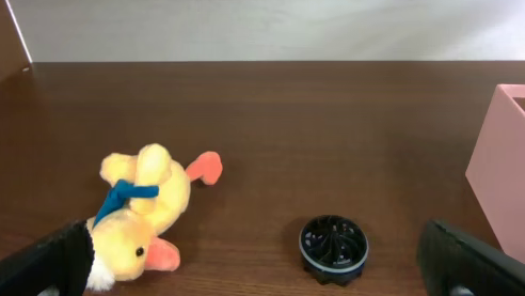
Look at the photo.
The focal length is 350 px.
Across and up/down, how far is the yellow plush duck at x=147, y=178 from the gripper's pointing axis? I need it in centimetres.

left 8.7 cm, down 9.3 cm

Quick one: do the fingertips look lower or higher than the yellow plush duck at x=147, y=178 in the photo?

lower

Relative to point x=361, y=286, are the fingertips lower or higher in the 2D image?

higher

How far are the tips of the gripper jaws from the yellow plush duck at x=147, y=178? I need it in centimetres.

20.1 cm

